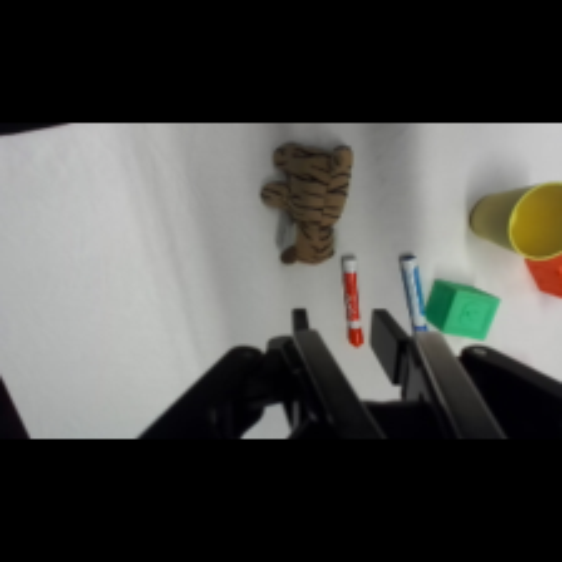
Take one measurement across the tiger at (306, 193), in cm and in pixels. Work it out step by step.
Actual size ≈ 12.7 cm
Edge pixels: (303, 262), (308, 150)
Size in the image = sqrt((308 - 303)^2 + (262 - 150)^2) = 112 px
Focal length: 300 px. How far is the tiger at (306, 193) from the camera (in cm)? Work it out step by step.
Depth = focal length * actual size / size in the image = 300 * 12.7 / 112 = 34.0 cm
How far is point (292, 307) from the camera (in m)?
0.408
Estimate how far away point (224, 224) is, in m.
0.379
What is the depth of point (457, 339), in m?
0.426
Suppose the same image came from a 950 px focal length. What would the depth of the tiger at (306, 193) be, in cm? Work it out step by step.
Depth = focal length * actual size / size in the image = 950 * 12.7 / 112 = 107.7 cm
